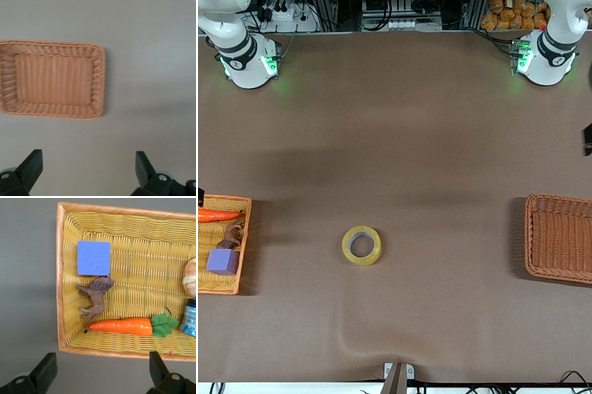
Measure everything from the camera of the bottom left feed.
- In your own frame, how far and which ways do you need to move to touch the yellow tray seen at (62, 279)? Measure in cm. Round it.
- 9 cm to the left; 8 cm up; 15 cm forward
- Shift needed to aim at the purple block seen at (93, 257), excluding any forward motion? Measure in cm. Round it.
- 3 cm to the left; 12 cm up
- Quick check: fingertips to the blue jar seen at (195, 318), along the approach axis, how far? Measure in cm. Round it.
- 17 cm
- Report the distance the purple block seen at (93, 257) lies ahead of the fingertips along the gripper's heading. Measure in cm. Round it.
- 14 cm
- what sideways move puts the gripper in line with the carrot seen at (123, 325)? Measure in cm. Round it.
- 3 cm to the right
